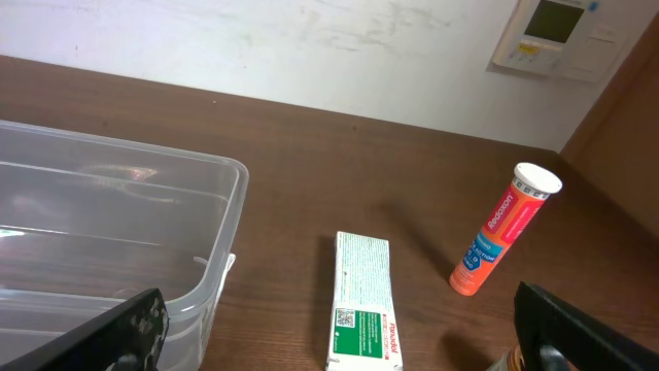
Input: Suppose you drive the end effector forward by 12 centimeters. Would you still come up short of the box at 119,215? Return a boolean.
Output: true
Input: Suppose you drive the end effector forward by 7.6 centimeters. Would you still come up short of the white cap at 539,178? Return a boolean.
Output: true
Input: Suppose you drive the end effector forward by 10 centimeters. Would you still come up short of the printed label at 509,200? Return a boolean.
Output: true
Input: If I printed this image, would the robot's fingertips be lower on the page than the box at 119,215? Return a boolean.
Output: True.
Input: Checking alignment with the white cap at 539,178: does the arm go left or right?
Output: Right, that's it.
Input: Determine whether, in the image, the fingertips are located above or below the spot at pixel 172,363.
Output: In the image, the fingertips are above the spot at pixel 172,363.
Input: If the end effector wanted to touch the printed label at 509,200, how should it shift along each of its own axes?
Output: Shift 14.4 centimeters to the right, 5.0 centimeters down and 16.4 centimeters forward.
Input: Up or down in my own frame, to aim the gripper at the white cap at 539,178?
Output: To aim directly at the white cap at 539,178, the end effector must shift, in its own frame, down.
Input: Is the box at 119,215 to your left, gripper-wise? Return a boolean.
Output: true
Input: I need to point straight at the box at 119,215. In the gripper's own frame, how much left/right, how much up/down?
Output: In the gripper frame, pointing the fingers straight at the box at 119,215 calls for a shift of 17.6 centimeters to the left and 6.9 centimeters down.
